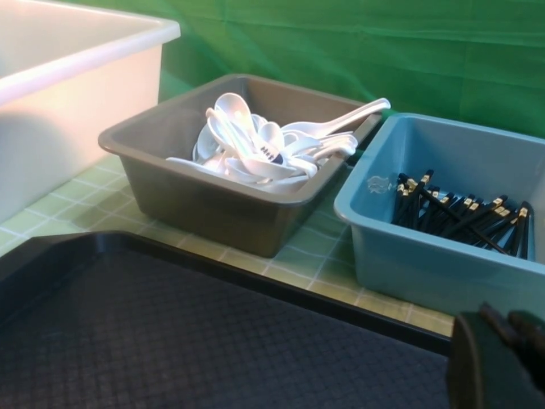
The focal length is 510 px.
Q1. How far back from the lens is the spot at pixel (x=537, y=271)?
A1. ~14.0 inches

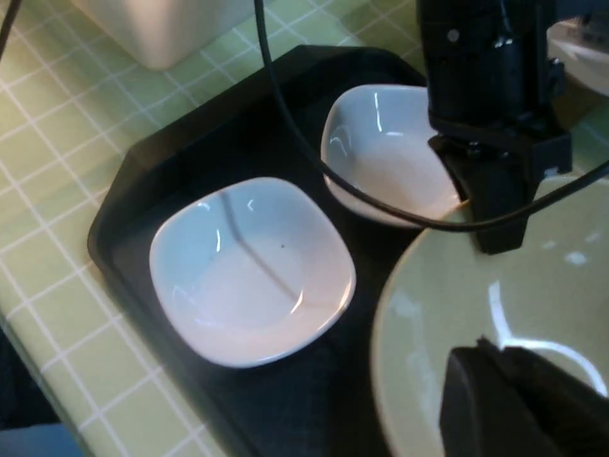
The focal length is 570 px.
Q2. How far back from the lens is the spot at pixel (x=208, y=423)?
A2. ~13.3 inches

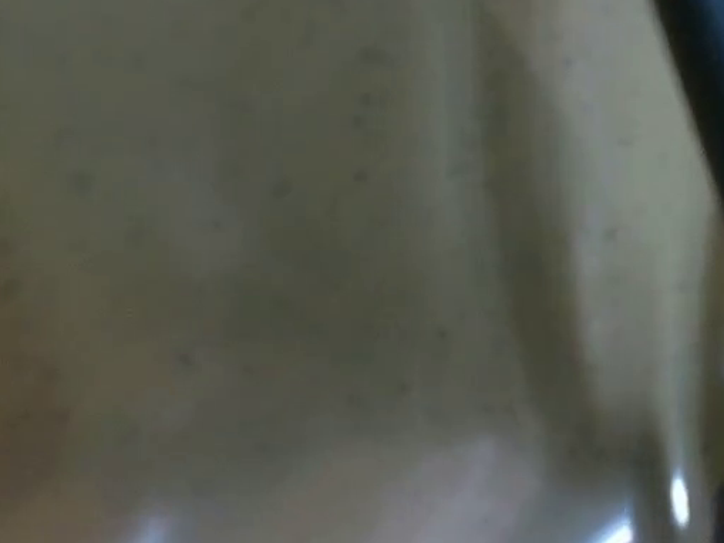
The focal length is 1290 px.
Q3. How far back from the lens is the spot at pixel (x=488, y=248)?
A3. ~5.2 inches

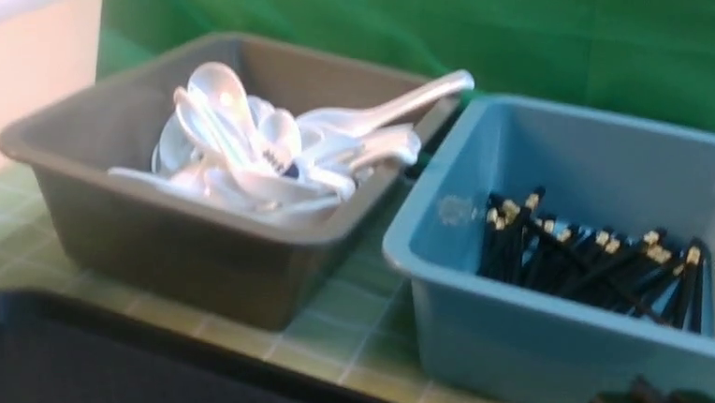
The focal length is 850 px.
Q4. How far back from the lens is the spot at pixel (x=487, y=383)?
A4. ~17.3 inches

